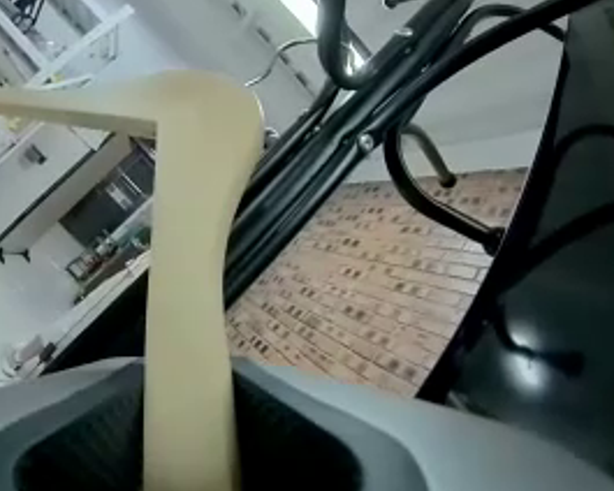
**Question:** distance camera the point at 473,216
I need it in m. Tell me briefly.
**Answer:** Around 1.41 m.

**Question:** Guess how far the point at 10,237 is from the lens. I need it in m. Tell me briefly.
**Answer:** Maybe 2.35 m.

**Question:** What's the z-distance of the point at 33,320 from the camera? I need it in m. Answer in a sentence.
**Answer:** The camera is 2.10 m from the point at 33,320.

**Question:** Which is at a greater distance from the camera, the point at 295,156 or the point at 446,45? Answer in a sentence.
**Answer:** The more distant is the point at 446,45.

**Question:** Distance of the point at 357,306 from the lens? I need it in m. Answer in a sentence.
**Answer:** It's 1.45 m away.

